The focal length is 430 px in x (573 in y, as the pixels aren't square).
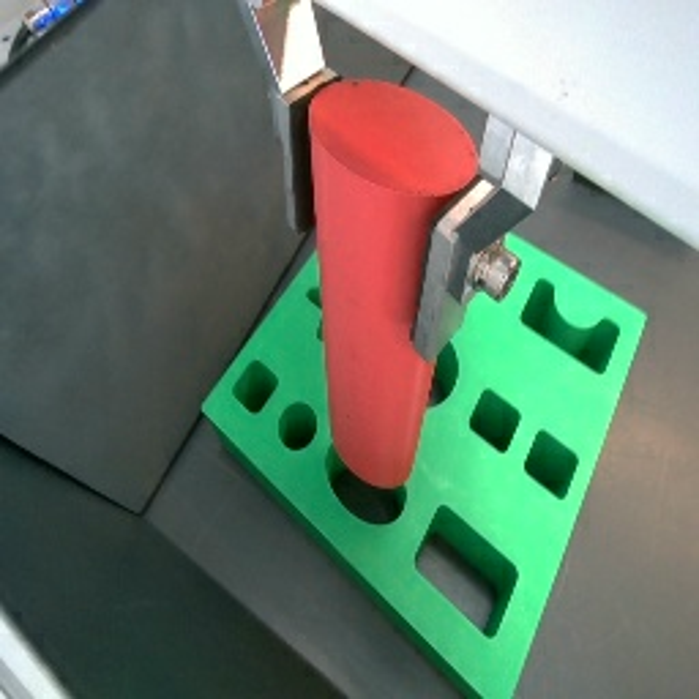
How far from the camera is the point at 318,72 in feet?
0.464

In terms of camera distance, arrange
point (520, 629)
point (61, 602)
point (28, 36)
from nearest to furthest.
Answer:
point (61, 602)
point (520, 629)
point (28, 36)

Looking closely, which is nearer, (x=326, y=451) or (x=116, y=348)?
(x=326, y=451)

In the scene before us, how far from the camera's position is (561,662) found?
0.878ft

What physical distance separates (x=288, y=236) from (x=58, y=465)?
0.232m

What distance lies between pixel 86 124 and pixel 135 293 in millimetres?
95

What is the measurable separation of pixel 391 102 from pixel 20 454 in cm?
28.5

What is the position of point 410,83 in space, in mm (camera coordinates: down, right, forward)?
(-243, 84, 512)

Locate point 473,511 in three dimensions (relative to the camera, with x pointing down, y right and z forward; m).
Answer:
(0.073, 0.081, 0.260)

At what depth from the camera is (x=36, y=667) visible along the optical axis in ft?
0.504

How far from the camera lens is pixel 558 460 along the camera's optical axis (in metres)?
0.284

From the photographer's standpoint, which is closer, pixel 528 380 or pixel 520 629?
pixel 520 629

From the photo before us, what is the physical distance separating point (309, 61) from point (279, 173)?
0.273 metres

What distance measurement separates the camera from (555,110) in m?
0.071

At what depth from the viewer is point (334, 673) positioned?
0.896ft

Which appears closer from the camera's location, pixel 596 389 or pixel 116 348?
pixel 596 389

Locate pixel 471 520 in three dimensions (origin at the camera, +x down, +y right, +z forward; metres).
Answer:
(0.076, 0.078, 0.258)

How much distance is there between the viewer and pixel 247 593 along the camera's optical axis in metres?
0.297

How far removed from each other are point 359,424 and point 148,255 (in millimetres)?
218

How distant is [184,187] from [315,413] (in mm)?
179

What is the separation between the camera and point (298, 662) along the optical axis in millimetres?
272

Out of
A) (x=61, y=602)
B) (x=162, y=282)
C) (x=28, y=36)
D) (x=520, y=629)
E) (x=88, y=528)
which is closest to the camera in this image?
(x=61, y=602)

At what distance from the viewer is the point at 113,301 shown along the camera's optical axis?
31.2 centimetres
